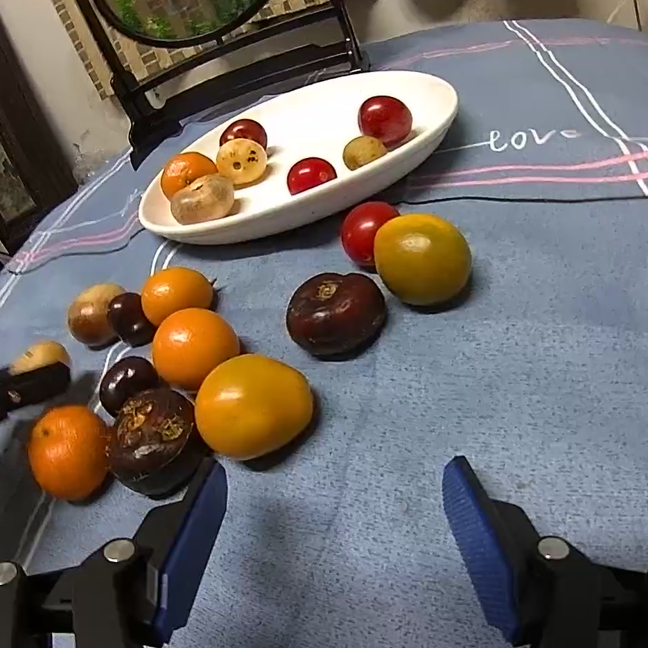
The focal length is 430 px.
Project the centers of the dark purple fruit located at <337, 313> and the orange fruit located at <195, 341> onto the image's horizontal axis. Which end of the resulting interval, right or left, comes from the orange fruit located at <195, 341>?
left
A crop window is centered on the dark purple fruit located at <337, 313>. To re-center it on the orange fruit located at <195, 341>, which way should it slide, right or left?
left
